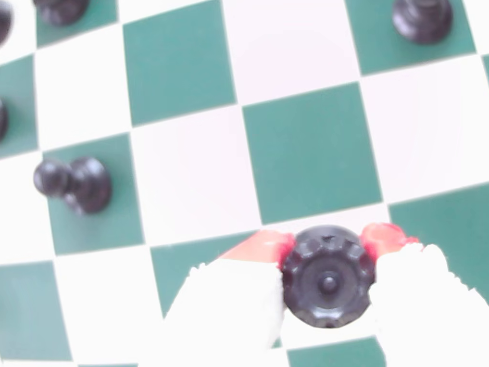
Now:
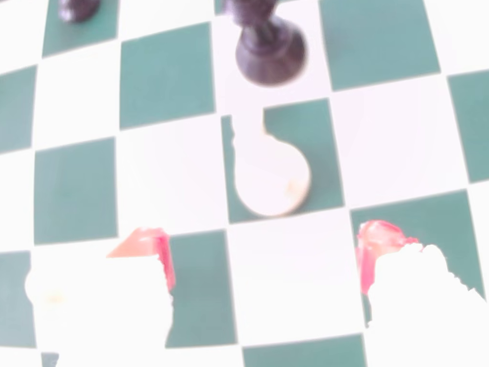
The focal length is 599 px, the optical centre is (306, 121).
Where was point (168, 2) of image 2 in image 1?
[199, 197]
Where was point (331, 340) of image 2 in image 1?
out of view
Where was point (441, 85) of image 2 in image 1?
out of view
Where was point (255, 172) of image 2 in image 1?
out of view
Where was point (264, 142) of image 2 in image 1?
out of view
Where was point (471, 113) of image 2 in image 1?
out of view
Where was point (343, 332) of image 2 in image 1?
out of view
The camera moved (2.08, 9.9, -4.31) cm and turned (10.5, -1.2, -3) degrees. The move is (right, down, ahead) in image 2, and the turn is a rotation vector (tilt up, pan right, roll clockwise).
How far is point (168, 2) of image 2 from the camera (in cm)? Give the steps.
Match in image 1: (199, 197)
Lens distortion: too large to triangulate
Depth by eye: about 21.6 cm
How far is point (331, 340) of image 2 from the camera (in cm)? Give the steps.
Match in image 1: out of view, so can't triangulate
Depth by eye: about 16.3 cm
